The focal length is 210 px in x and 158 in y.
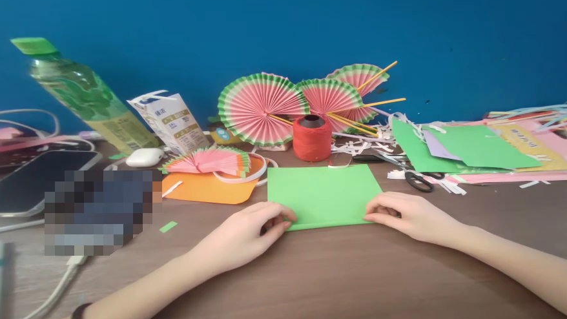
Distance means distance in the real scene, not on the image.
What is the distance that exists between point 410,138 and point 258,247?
1.221ft

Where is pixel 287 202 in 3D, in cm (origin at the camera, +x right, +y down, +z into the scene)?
(0.7, 8.2, 29.1)

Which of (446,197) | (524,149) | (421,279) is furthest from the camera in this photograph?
(524,149)

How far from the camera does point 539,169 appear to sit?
0.283 m

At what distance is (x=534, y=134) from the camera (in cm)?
35.2

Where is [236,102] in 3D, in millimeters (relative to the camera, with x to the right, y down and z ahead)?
(-70, -117, 355)

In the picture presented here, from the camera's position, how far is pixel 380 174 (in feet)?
1.078

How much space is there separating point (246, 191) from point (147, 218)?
0.471 feet

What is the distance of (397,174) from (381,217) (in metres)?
0.120

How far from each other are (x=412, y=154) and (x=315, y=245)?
263mm

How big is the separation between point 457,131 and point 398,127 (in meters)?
0.137

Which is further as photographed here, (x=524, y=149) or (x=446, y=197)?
(x=524, y=149)

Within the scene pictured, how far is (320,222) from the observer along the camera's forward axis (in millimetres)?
258

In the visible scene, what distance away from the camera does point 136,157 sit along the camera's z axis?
1.319 feet

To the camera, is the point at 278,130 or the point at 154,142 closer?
the point at 278,130

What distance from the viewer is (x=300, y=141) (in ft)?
1.124

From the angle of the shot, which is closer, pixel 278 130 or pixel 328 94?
pixel 328 94

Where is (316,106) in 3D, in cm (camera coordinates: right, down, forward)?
(5.9, -12.1, 36.5)

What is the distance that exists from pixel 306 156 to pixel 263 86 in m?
0.156

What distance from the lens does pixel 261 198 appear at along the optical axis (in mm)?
308

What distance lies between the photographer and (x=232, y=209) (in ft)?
0.989

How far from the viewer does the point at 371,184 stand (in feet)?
1.005

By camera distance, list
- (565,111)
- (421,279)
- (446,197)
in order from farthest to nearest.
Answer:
1. (565,111)
2. (446,197)
3. (421,279)
